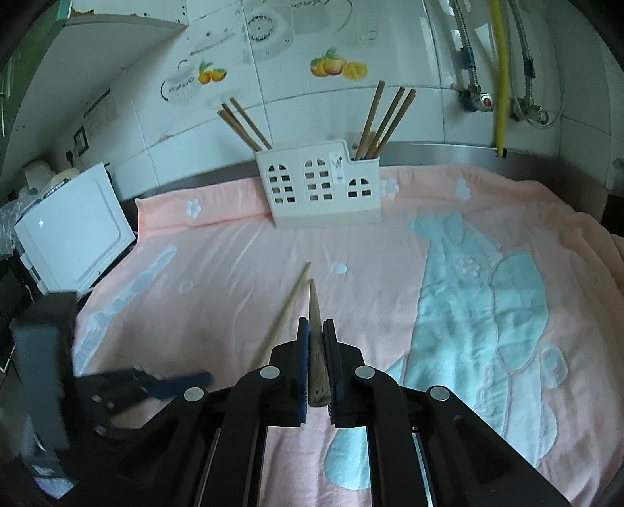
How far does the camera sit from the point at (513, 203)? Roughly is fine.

34 cm

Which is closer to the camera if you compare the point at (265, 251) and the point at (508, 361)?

the point at (508, 361)

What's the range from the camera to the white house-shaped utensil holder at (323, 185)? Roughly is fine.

37 cm

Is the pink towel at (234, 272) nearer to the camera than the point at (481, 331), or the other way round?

the point at (481, 331)

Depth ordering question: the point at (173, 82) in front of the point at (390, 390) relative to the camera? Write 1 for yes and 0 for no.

0

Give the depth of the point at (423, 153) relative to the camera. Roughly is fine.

38 cm

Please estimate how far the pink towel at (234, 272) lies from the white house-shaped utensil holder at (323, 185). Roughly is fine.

19 cm

